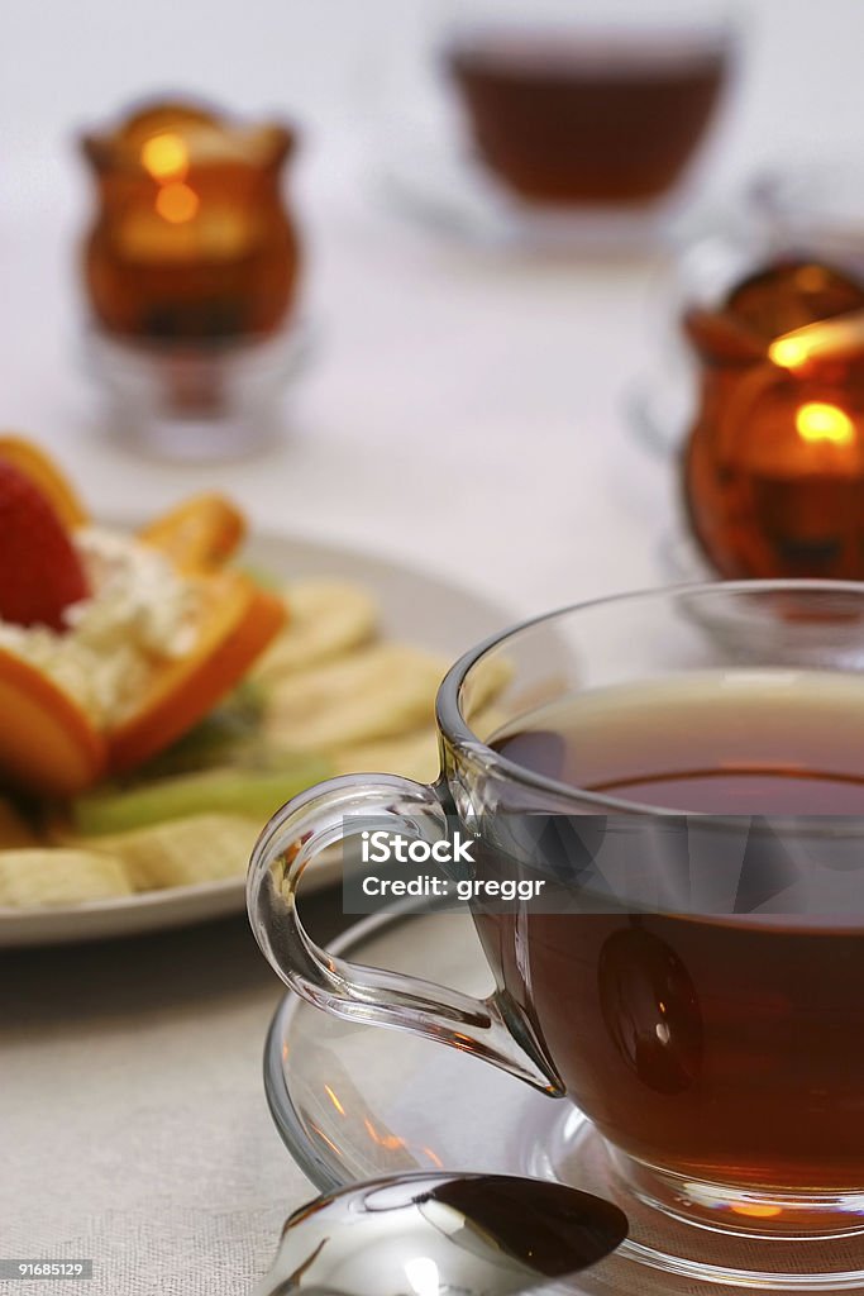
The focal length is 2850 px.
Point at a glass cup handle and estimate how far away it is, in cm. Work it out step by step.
Pixel: (361, 981)
Edges: (280, 810), (554, 1095)
Span in the image = sqrt((554 - 280)**2 + (1095 - 810)**2) = 395 px
Physical span ~ 6.1 cm
Distance from the camera = focal length * physical span / span in the image = 2850 * 6.1 / 395 = 44.0 cm
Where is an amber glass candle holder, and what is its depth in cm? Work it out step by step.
Pixel: (194, 279)
Edges: (182, 103), (201, 457)
Span in the image = sqrt((201 - 182)**2 + (457 - 103)**2) = 355 px
Physical span ~ 9.8 cm
Distance from the camera = focal length * physical span / span in the image = 2850 * 9.8 / 355 = 78.7 cm
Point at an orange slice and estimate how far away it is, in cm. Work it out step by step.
Pixel: (201, 667)
Edges: (118, 768), (263, 590)
Span in the image = sqrt((263 - 118)**2 + (768 - 590)**2) = 230 px
Physical span ~ 4.5 cm
Distance from the camera = focal length * physical span / span in the image = 2850 * 4.5 / 230 = 55.8 cm
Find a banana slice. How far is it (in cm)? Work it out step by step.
Pixel: (354, 699)
Edges: (265, 725), (443, 671)
Span in the image = sqrt((443 - 265)**2 + (725 - 671)**2) = 186 px
Physical span ~ 3.9 cm
Distance from the camera = focal length * physical span / span in the image = 2850 * 3.9 / 186 = 59.8 cm
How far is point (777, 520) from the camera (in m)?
0.62
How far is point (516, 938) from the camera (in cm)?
43.6
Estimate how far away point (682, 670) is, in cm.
49.5
